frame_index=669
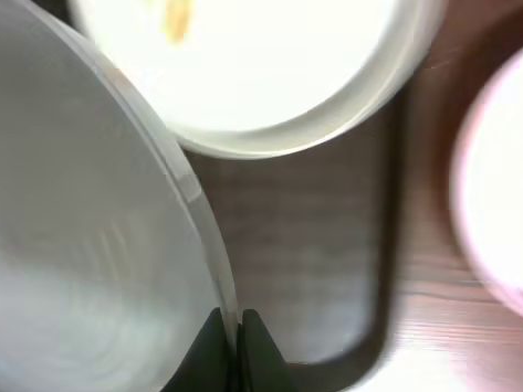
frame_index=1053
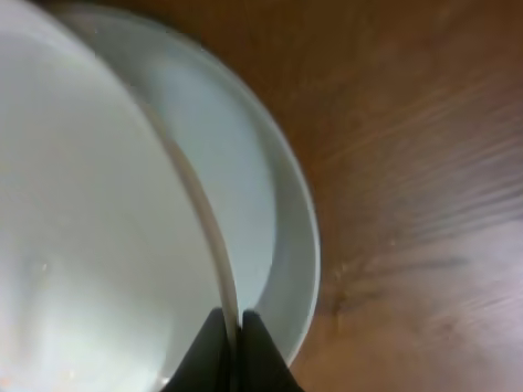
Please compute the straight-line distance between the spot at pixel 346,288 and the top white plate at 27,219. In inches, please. 5.5
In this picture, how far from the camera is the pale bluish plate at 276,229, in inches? 6.7
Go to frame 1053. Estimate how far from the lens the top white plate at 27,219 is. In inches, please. 5.0
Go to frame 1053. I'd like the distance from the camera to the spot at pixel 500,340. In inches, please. 6.7
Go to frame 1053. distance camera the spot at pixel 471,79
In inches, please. 5.7
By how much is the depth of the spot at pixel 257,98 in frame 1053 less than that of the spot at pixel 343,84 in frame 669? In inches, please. 2.3
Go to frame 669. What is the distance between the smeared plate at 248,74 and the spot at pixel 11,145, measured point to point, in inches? 5.3
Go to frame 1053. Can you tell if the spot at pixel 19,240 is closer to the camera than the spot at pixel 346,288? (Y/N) Y
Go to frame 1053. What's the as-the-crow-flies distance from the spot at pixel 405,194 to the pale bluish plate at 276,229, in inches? 2.3
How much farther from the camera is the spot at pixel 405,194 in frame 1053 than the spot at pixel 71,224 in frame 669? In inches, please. 1.7
